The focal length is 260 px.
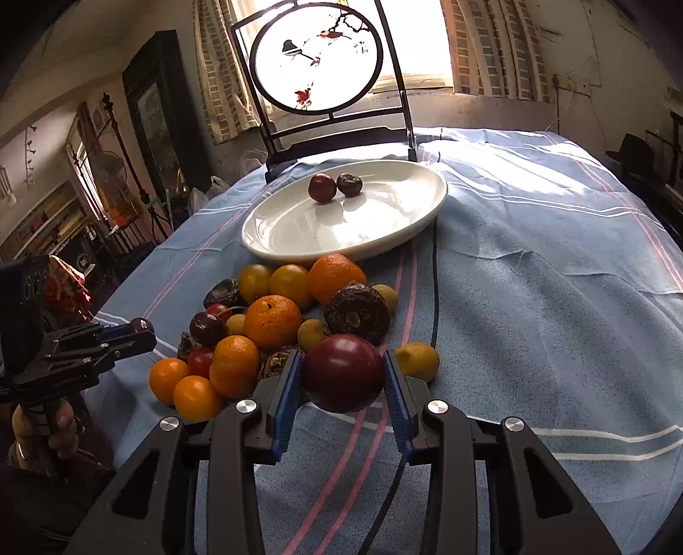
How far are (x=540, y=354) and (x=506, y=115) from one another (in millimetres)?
1235

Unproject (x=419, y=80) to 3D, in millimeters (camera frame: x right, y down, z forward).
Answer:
(345, -952, 867)

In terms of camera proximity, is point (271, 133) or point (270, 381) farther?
point (271, 133)

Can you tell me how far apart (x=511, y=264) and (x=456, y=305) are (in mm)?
70

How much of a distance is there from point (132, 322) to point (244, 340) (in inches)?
4.84

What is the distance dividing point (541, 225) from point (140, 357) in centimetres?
47.8

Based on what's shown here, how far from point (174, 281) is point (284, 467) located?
33.1 centimetres

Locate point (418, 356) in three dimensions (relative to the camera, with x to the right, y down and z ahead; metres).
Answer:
(0.041, 0.036, 0.139)

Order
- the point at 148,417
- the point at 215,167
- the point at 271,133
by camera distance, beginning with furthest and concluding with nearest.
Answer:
the point at 215,167 → the point at 271,133 → the point at 148,417

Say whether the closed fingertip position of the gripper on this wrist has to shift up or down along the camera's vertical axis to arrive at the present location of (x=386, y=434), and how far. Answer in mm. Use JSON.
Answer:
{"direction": "down", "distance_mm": 42}

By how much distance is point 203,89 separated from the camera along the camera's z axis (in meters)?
0.890

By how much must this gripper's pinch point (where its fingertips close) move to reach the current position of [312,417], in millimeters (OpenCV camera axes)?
(-20, 40, 15)

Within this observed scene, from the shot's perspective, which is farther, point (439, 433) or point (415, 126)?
point (415, 126)

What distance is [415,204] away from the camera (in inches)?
11.72

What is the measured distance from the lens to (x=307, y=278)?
21.2 cm

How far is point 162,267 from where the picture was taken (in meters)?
0.382

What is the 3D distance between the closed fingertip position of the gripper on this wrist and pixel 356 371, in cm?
2.4

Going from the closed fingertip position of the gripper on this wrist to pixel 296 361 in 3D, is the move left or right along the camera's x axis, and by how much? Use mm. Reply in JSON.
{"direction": "left", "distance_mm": 21}

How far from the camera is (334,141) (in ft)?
1.799

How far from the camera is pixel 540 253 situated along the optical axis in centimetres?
17.9

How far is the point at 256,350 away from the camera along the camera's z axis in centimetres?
16.3

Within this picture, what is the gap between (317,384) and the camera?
0.107m

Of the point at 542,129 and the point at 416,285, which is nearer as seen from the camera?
the point at 416,285

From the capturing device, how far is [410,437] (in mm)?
67

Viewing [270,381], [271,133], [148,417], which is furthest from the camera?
[271,133]

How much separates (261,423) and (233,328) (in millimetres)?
140

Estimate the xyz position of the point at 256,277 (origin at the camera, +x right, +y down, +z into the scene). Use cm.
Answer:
(-7.7, -1.2, 22.5)
